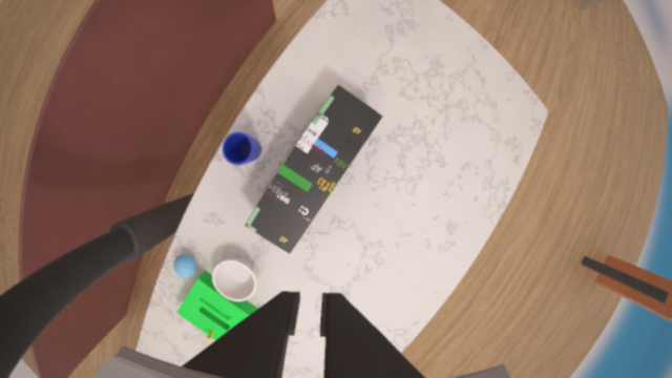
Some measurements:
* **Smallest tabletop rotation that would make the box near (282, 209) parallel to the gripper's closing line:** 56 deg
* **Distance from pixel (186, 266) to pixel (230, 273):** 8.8 cm
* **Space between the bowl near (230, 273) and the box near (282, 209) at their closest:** 7.9 cm
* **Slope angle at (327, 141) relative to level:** 0 deg
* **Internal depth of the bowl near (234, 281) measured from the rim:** 3.8 cm
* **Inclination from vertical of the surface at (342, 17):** 90 deg
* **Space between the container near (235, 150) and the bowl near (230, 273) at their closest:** 16.8 cm
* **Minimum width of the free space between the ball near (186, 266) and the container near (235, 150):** 21.2 cm
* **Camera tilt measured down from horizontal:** 80 deg
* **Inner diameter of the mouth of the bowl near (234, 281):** 7.6 cm
